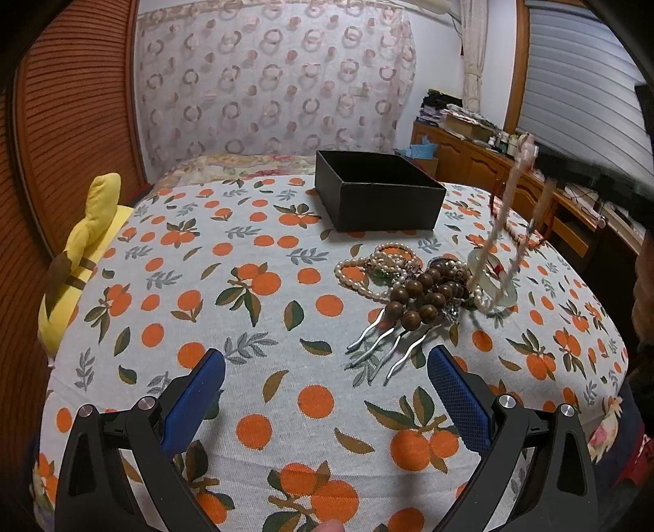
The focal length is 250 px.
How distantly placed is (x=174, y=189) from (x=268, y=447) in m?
0.396

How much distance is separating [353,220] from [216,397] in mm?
208

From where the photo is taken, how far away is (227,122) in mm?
1621

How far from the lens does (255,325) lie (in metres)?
0.171

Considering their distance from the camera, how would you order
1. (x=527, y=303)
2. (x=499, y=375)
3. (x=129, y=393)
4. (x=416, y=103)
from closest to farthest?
(x=129, y=393) → (x=499, y=375) → (x=527, y=303) → (x=416, y=103)

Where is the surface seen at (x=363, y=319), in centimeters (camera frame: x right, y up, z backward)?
(2.8, -3.1, -18.3)

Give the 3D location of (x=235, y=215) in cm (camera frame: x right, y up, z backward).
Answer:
(-10.9, 7.6, -28.1)

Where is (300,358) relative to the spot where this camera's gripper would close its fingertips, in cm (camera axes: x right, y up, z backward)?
(-1.7, -1.6, -2.5)

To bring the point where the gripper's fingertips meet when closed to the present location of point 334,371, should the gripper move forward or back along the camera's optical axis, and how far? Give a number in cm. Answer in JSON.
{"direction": "forward", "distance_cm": 2.1}

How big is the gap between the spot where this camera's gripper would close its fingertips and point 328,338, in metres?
0.040

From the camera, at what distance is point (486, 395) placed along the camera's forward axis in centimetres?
6.9

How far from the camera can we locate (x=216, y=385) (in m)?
0.098

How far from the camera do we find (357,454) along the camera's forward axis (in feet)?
0.370

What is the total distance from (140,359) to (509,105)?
2.392 metres

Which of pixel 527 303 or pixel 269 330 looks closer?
pixel 269 330

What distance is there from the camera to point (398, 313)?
0.164 meters

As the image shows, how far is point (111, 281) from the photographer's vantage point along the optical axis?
183 mm

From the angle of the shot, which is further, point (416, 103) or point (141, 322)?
point (416, 103)

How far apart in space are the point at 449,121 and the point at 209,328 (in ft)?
7.006

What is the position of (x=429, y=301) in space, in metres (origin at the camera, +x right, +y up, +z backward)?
(0.075, -0.017, -0.173)

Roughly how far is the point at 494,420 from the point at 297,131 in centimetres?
219.9

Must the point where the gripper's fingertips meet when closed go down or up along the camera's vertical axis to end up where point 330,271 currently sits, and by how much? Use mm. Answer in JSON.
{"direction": "up", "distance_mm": 41}

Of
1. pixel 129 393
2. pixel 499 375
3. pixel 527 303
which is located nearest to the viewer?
pixel 129 393

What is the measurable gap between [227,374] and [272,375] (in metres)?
0.029

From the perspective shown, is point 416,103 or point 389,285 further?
point 416,103

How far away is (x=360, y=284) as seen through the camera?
0.692 feet

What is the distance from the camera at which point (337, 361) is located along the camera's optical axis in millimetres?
156
